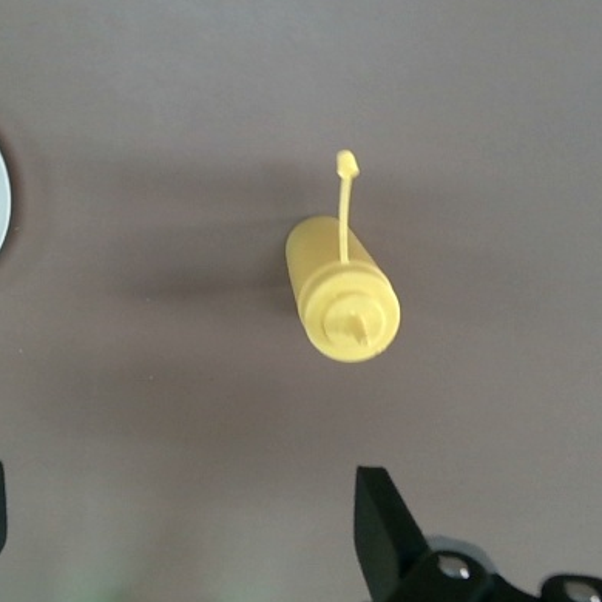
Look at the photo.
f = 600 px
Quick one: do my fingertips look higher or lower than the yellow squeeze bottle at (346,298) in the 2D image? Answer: lower
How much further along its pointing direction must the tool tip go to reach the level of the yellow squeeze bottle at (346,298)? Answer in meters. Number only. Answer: 0.209
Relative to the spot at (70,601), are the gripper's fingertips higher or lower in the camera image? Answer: higher
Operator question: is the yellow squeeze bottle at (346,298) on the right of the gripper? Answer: yep
